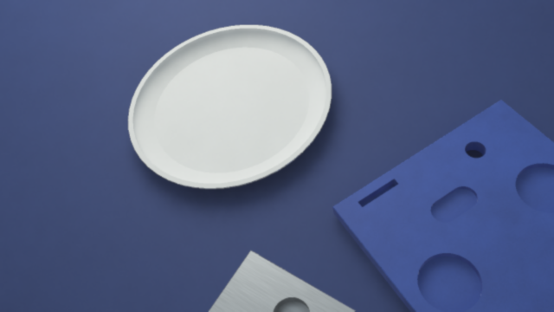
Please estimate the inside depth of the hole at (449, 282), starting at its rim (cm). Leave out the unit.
0.6
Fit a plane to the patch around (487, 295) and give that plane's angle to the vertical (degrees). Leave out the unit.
90
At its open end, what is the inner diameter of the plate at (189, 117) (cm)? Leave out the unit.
17.6
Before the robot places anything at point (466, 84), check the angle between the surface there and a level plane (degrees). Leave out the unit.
0
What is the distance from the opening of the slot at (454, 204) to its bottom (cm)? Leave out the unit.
0.4
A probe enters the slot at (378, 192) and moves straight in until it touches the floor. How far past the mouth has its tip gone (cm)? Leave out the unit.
0.6
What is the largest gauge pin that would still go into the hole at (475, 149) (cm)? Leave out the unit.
1.5
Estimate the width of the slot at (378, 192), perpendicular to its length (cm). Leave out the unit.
0.6
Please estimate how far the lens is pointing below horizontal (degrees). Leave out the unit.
55
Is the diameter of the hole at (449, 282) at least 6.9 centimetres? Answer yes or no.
No.
